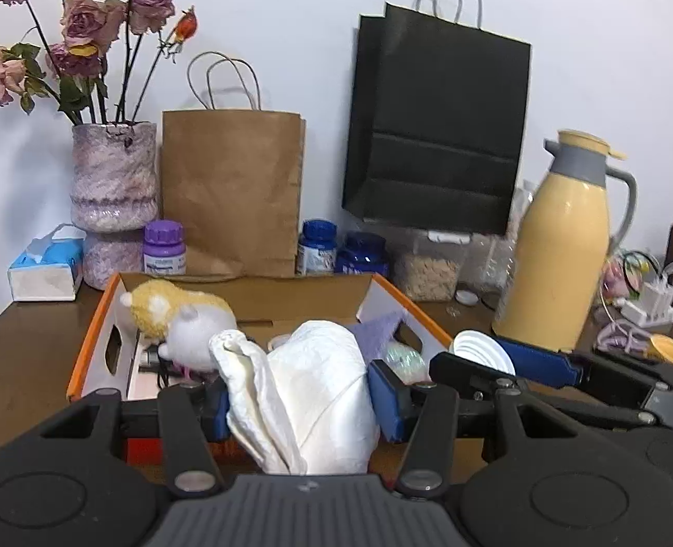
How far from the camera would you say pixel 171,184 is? Around 0.524 meters.
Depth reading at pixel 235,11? Around 0.490 meters.
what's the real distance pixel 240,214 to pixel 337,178 Around 0.185 meters.
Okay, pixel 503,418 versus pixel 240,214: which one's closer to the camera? Pixel 503,418.
